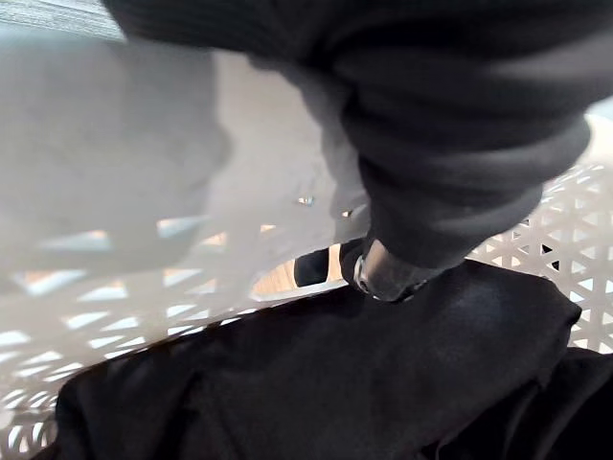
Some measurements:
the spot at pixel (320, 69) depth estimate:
2.0 in
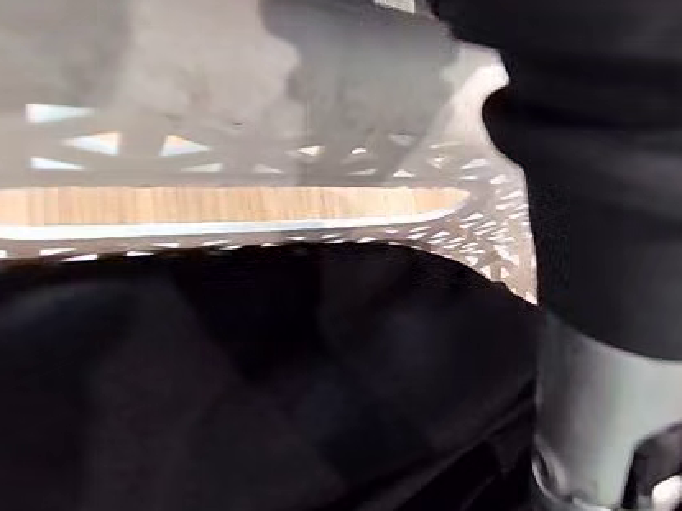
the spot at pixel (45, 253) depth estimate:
4.5 in
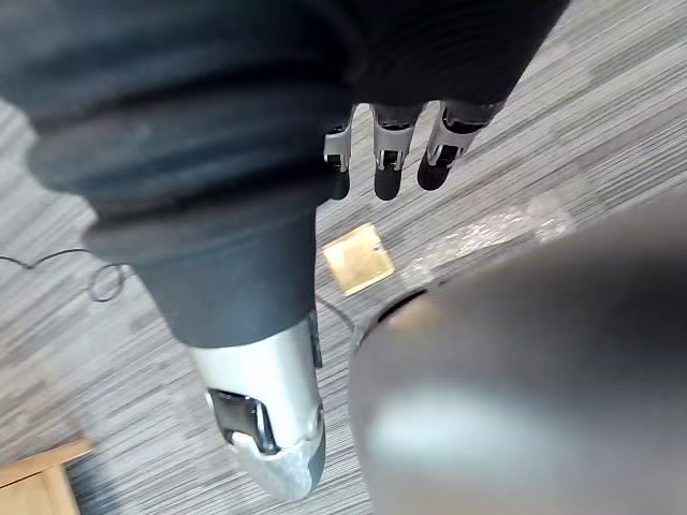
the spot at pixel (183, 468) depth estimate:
29.0 in
